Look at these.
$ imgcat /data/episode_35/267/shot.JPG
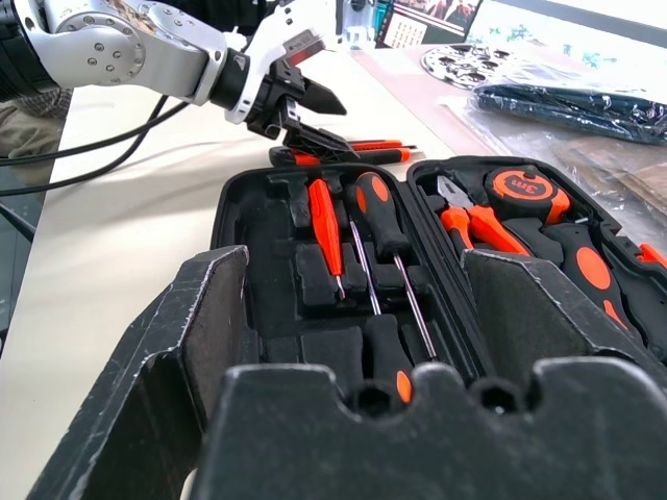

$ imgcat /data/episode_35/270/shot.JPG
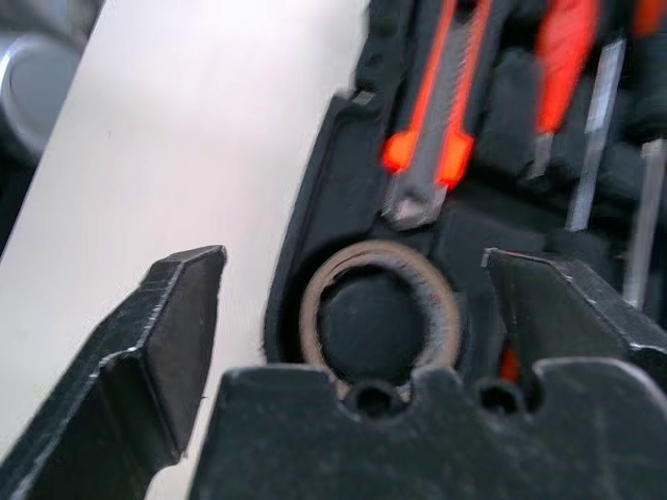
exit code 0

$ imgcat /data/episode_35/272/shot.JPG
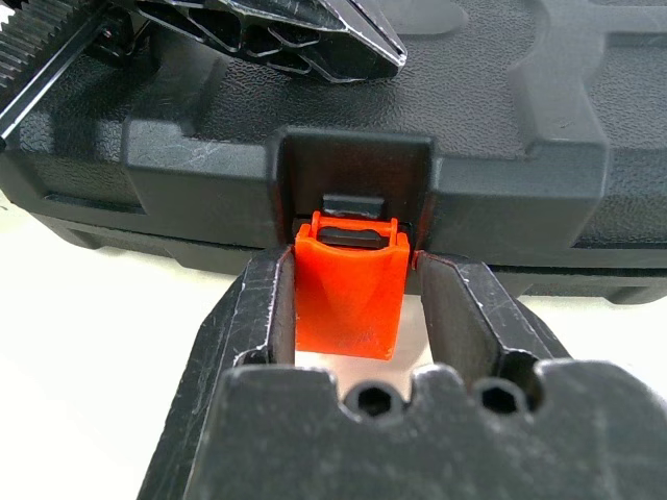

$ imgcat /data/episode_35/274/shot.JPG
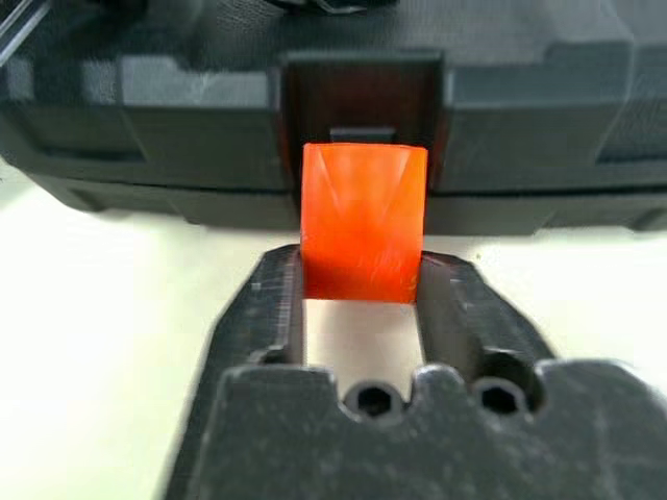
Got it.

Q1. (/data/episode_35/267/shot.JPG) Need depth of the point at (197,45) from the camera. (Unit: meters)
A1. About 0.294m.

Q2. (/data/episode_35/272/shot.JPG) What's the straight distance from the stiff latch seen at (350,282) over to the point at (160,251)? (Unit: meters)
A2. About 0.081m.

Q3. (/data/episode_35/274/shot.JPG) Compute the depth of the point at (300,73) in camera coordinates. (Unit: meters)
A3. About 0.093m.

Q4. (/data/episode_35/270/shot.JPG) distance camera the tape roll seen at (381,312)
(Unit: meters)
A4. About 0.129m.

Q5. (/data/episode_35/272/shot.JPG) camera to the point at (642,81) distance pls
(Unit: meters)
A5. About 0.108m.

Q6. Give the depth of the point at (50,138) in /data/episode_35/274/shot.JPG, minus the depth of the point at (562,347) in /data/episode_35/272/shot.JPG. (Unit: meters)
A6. 0.043m.

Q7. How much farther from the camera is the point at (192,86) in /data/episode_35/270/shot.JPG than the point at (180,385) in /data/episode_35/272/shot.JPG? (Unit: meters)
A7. 0.112m.

